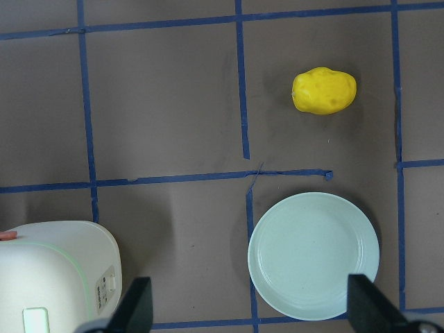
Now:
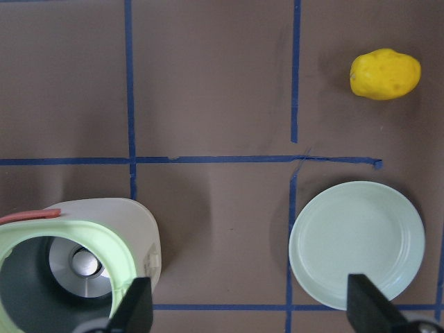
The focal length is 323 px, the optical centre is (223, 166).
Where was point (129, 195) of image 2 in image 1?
[91, 218]
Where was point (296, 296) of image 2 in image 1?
[261, 309]
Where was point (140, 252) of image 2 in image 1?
[93, 275]
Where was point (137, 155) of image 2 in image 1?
[97, 178]
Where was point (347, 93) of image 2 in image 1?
[293, 109]
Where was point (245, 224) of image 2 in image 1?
[206, 240]
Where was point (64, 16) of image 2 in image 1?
[24, 52]
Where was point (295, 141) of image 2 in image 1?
[248, 158]
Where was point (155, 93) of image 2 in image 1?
[111, 119]
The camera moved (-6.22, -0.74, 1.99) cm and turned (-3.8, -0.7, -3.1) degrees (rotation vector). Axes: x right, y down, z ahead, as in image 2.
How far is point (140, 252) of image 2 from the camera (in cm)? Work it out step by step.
Match in image 1: (93, 275)
Lens distortion: small
Corrected for the turn = (93, 275) rotated by (3.8, 0.7, 3.1) degrees = (95, 244)
Parallax in x = 95 − 140 = -45 px
Pixels from centre = 95 − 223 = -128 px
Depth = (focal length × move right − pixels from centre × move ahead) ÷ parallax = (323 × (-6.22) − (-128) × 1.99) ÷ (-45) = (-2009.06 − (-254.72)) ÷ (-45) = -1754.34 ÷ (-45) = 39.0 cm
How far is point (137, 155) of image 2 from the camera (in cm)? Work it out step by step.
Match in image 1: (97, 178)
Lens distortion: small
Corrected for the turn = (97, 178) rotated by (3.8, 0.7, 3.1) degrees = (102, 150)
Parallax in x = 102 − 137 = -35 px
Pixels from centre = 102 − 223 = -121 px
Depth = (focal length × move right − pixels from centre × move ahead) ÷ parallax = (323 × (-6.22) − (-121) × 1.99) ÷ (-35) = (-2009.06 − (-240.79)) ÷ (-35) = -1768.27 ÷ (-35) = 50.5 cm
